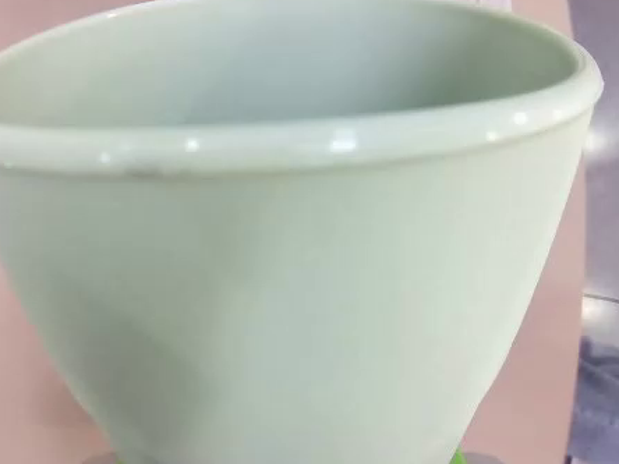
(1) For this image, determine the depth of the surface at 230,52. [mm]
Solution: The surface at 230,52 is at a depth of 106 mm.
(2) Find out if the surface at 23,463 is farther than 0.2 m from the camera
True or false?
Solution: True
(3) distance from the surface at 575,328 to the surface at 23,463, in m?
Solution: The real-world distance between the surface at 575,328 and the surface at 23,463 is approximately 0.471 m.
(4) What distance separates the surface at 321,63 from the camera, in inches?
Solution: Along the camera's viewing axis, the surface at 321,63 is 4.2 in out.
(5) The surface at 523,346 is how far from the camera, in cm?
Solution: The camera is separated from the surface at 523,346 by 40.6 cm.
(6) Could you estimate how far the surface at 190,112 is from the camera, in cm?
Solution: The surface at 190,112 is at a depth of 10.7 cm.
